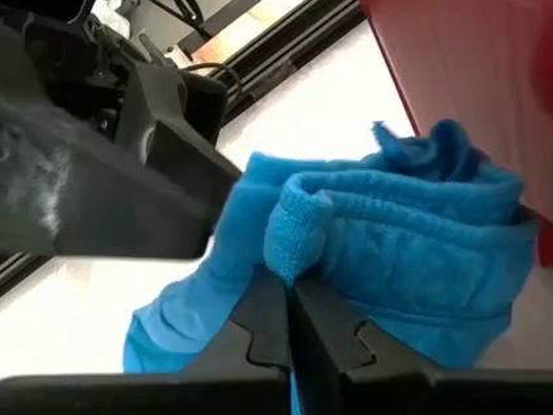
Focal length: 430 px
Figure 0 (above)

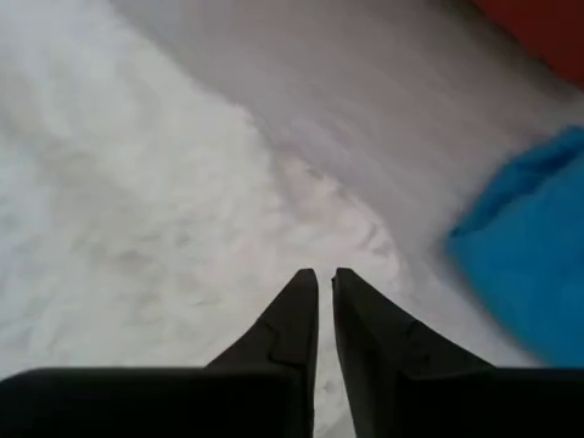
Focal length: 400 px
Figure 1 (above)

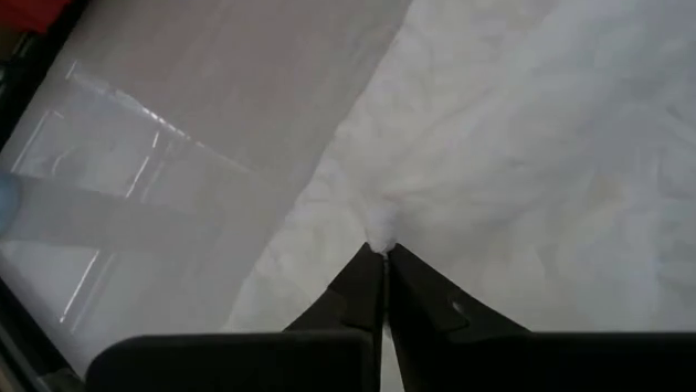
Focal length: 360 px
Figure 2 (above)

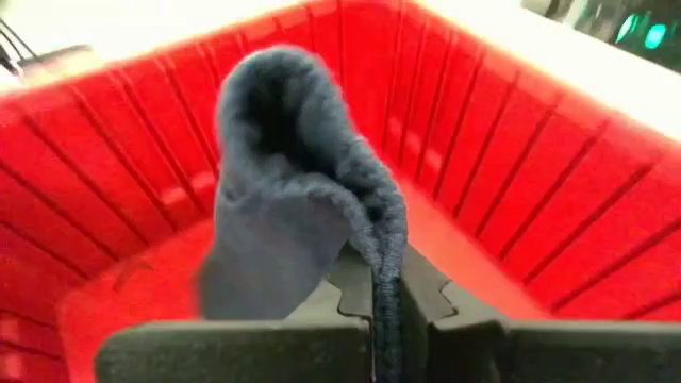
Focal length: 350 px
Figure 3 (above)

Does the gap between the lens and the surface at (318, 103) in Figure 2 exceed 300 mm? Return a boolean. False
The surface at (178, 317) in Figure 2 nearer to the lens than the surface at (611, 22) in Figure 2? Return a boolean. False
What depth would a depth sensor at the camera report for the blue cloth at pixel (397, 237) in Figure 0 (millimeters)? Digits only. 107
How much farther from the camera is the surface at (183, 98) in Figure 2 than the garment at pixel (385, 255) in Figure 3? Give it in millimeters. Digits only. 160
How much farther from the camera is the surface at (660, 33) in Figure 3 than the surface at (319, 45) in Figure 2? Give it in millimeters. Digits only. 1680
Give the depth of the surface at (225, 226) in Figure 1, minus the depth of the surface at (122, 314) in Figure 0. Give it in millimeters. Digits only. -87
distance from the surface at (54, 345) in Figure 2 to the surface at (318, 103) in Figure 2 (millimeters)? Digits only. 240
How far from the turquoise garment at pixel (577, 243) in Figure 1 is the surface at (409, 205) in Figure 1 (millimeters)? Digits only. 101
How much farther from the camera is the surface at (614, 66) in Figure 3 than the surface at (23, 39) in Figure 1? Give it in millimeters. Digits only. 198
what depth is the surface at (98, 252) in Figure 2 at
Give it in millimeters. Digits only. 242
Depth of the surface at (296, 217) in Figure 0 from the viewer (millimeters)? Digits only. 96
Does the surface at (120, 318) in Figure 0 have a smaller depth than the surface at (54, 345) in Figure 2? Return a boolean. False
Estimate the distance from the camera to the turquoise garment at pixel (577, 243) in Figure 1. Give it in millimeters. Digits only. 239
